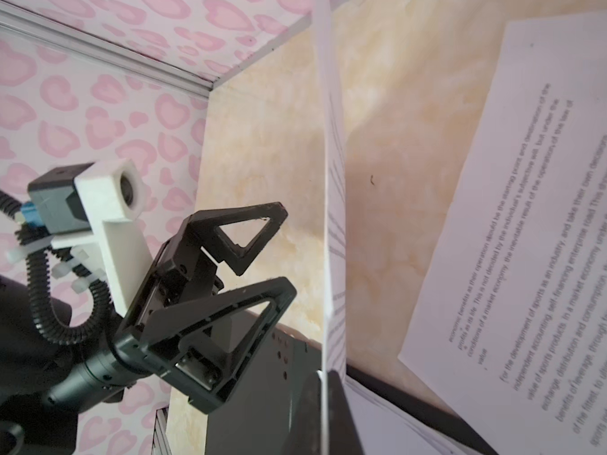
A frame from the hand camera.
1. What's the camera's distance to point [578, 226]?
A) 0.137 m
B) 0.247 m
A
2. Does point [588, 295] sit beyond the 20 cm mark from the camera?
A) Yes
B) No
B
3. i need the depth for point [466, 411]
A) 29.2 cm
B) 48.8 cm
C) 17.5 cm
C
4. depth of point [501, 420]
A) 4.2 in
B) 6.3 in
B
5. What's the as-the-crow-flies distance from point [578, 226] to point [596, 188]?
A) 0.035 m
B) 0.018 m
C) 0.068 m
B
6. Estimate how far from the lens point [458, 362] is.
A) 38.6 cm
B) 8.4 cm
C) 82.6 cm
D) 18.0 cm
D
